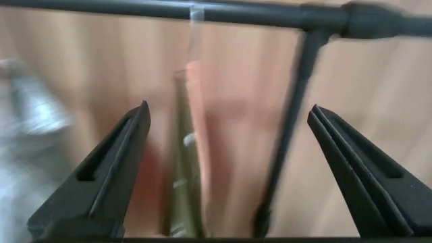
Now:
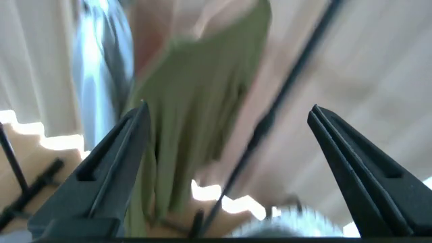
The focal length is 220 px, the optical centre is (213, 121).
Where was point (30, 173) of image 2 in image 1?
out of view
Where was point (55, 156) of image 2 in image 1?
out of view
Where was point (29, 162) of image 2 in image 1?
out of view
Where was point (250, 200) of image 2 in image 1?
out of view
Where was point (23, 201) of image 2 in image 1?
out of view
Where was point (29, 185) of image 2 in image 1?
out of view
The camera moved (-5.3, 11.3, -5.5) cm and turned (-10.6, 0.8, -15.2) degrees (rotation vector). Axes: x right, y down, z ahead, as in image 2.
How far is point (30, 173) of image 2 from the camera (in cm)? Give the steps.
Same point in image 1: out of view, so can't triangulate
Depth ≈ 96.5 cm
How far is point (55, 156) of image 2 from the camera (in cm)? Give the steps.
Same point in image 1: out of view, so can't triangulate
Depth ≈ 103.8 cm
